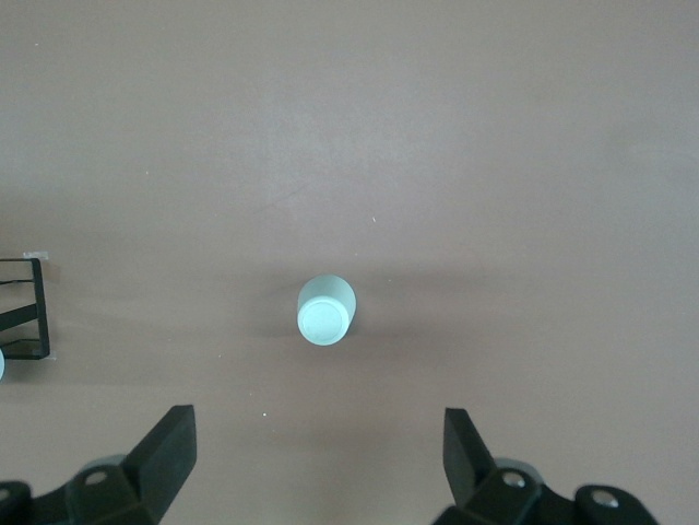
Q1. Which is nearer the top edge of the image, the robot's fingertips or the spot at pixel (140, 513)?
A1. the robot's fingertips

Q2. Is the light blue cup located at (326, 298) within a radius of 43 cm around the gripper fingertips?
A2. yep

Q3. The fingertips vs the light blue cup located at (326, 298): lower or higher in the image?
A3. lower

